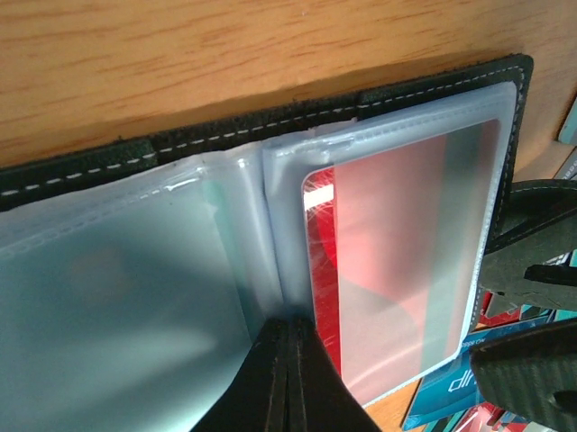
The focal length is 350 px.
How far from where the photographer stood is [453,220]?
93 mm

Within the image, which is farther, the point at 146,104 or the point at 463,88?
the point at 463,88

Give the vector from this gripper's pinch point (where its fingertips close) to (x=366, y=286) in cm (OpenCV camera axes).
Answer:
(2.0, -1.5, -0.7)

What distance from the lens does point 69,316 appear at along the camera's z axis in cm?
6.6

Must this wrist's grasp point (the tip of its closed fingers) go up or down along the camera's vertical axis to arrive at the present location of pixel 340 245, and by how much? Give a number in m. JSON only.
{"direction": "up", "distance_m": 0.027}

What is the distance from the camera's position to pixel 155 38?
0.188 ft

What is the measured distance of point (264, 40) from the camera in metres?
0.065

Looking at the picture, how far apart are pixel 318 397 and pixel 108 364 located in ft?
0.150

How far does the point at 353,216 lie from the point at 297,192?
0.051 feet

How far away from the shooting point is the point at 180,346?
0.080 m

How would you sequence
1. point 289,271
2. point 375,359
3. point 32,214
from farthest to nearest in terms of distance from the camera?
point 375,359 > point 289,271 > point 32,214

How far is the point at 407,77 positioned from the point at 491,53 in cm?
2.8

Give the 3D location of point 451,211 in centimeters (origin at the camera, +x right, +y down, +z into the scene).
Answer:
(4.3, -0.1, 9.1)

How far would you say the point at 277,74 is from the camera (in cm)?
6.8

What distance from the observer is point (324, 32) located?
6.9 centimetres

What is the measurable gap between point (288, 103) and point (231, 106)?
0.012 meters

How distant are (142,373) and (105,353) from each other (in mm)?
10

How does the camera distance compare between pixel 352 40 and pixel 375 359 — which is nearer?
pixel 352 40

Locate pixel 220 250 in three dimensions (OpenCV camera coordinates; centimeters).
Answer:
(-1.4, 0.8, 7.4)

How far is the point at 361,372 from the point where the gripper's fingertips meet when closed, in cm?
2.7

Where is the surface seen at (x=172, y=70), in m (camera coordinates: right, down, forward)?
(-0.019, -0.025, 0.060)

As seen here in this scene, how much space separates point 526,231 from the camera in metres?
0.101

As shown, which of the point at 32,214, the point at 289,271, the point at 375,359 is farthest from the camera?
the point at 375,359

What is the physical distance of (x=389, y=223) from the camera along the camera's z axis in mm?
82

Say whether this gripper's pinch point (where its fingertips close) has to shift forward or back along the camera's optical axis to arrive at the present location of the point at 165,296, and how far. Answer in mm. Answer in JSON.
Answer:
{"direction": "back", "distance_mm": 22}

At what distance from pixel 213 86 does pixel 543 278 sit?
109 millimetres
